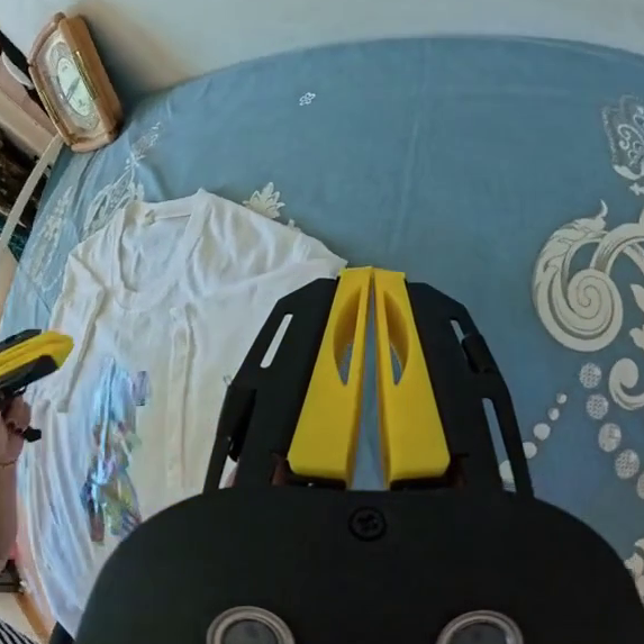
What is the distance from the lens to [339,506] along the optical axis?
0.170 ft

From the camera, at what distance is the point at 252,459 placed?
65mm

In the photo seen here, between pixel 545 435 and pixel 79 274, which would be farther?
pixel 79 274

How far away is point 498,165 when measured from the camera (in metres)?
0.221

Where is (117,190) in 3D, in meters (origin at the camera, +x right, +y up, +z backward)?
(-0.401, 0.235, -0.510)

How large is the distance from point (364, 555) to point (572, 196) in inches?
10.90

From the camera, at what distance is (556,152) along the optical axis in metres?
0.199

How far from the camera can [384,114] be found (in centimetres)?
28.4

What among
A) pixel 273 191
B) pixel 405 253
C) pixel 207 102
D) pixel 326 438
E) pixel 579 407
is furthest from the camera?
pixel 207 102

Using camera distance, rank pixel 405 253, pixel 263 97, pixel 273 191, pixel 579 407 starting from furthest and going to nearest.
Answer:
1. pixel 263 97
2. pixel 273 191
3. pixel 405 253
4. pixel 579 407

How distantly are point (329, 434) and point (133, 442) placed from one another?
0.355 m

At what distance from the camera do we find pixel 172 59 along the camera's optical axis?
493mm

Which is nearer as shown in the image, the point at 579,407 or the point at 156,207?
the point at 579,407

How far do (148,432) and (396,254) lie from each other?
1.027 feet

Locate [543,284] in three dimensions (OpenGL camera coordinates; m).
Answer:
(0.157, 0.023, -0.189)

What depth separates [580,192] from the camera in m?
0.186

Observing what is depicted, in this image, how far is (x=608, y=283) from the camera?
6.55 inches

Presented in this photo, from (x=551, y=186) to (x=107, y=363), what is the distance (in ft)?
1.753

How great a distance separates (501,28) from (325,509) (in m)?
0.497

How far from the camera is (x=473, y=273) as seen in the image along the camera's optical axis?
0.214 meters

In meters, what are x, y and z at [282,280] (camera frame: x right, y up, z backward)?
(-0.035, 0.036, -0.278)

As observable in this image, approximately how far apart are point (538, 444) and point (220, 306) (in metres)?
0.289

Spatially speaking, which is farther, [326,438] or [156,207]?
[156,207]
